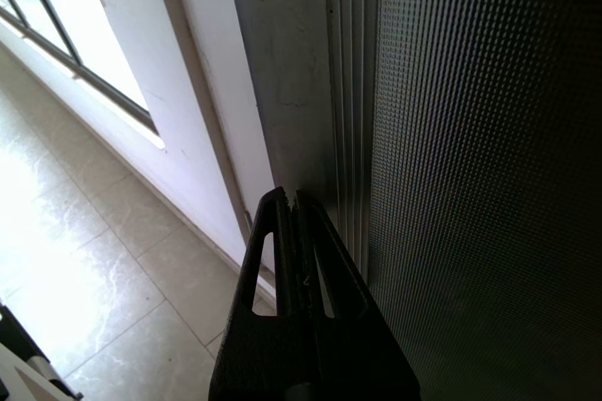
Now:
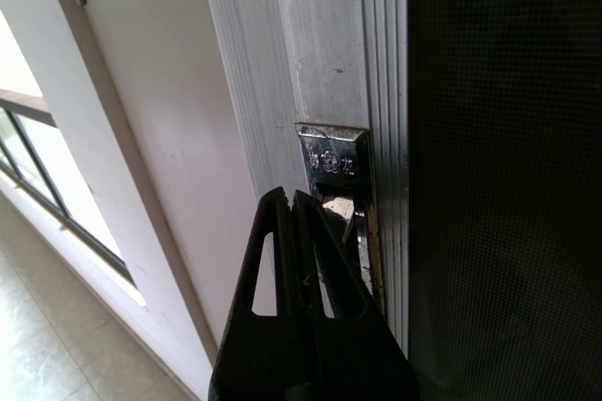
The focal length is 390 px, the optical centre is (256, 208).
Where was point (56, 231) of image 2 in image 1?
[69, 82]
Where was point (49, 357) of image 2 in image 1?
[72, 206]
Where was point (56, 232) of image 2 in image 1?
[69, 83]
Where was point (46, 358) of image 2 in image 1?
[69, 207]
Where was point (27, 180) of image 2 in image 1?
[34, 29]
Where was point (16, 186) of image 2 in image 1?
[23, 36]
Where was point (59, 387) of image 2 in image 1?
[83, 231]
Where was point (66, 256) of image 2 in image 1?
[82, 113]
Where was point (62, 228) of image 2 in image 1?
[75, 77]
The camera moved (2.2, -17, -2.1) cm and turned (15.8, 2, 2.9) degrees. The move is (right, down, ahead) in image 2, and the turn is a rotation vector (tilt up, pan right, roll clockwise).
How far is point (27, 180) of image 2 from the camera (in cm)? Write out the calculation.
Match in image 1: (34, 29)
Lens distortion: small
Corrected for the turn = (34, 29) rotated by (-15.8, -2, -2.9) degrees = (28, 156)
Shift in y = 156 − 180 = -24 px
Pixels from centre = 156 − 208 = -52 px
Depth = (focal length × move down − pixels from centre × move ahead) / shift = (390 × (-17) − (-52) × (-2.1)) / (-24) = (-6630 − 109.2) / (-24) = -6739.2 / (-24) = 280.8 cm
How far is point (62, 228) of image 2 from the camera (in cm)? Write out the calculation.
Match in image 1: (75, 77)
Lens distortion: small
Corrected for the turn = (75, 77) rotated by (-15.8, -2, -2.9) degrees = (64, 197)
Shift in y = 197 − 228 = -31 px
Pixels from centre = 197 − 208 = -11 px
Depth = (focal length × move down − pixels from centre × move ahead) / shift = (390 × (-17) − (-11) × (-2.1)) / (-31) = (-6630 − 23.1) / (-31) = -6653.1 / (-31) = 214.6 cm
